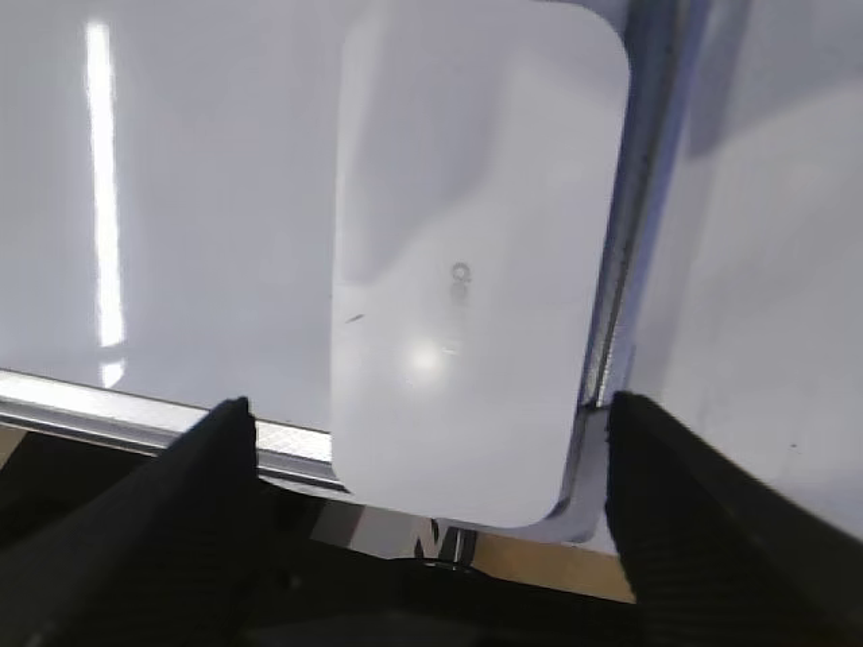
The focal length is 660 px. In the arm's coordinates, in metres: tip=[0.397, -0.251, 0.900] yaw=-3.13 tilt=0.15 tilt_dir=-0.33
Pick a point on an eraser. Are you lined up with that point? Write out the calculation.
Eraser: pixel (479, 258)
Where the gripper would land: (448, 341)
Gap right in the picture ≈ 0.006 m
Gap up in the picture ≈ 0.021 m
Picture right, in the arm's axes = (cos(yaw), sin(yaw)) = (cos(-3.13), sin(-3.13)) = (-1.000, -0.012)
Picture up, in the arm's axes = (-sin(yaw), cos(yaw)) = (0.012, -1.000)
Move = gap right × picture right + gap up × picture up = 0.006 × (-1.000, -0.012) + 0.021 × (0.012, -1.000) = (-0.006, -0.021) m
New position = tip + move = (0.397, -0.251) + (-0.006, -0.021) = (0.391, -0.272) m
Distance to move = √((-0.006)² + (-0.021)²) = 0.022 m
Lined up (within 0.02 m)? 0.022 ≥ 0.02, so no
